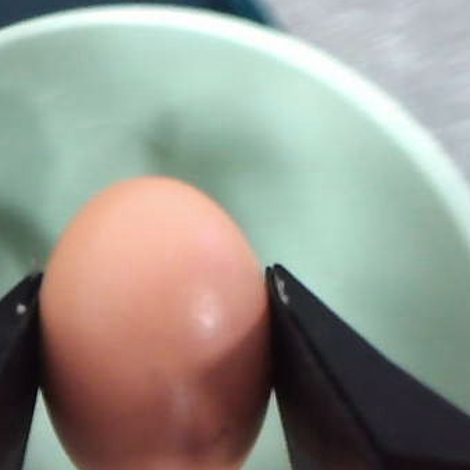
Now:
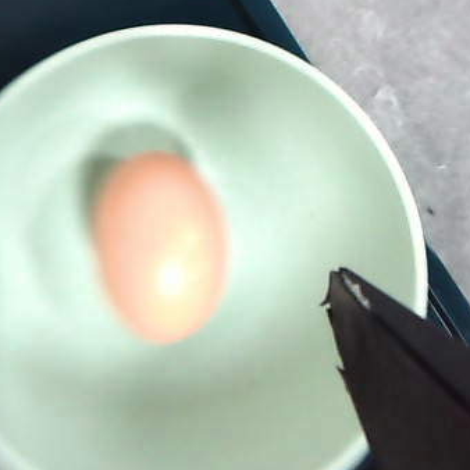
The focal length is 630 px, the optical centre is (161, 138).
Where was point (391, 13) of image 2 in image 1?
[423, 37]
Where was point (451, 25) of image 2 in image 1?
out of view
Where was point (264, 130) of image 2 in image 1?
[280, 171]
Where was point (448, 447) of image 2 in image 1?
on the gripper
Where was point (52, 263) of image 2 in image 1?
out of view
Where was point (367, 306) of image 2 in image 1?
on the gripper
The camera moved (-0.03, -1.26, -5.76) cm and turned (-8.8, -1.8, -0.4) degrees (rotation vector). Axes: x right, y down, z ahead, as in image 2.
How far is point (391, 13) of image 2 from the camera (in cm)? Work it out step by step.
Same point in image 1: (423, 37)
Lens distortion: small
With the camera's turn undone = (423, 37) rotated by (8.8, 1.8, 0.4) degrees = (458, -66)
Parallax in y = -66 - 13 = -79 px
Pixels from centre = -66 - 138 = -204 px
Depth = (focal length * move down - pixels from centre * move ahead) / parallax = (630 * (-1.26) - (-204) * (-5.76)) / (-79) = (-793.8 - 1175.04) / (-79) = -1968.84 / (-79) = 24.9 cm
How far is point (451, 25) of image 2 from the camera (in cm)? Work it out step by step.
Same point in image 1: out of view, so can't triangulate
Depth ~ 25.4 cm
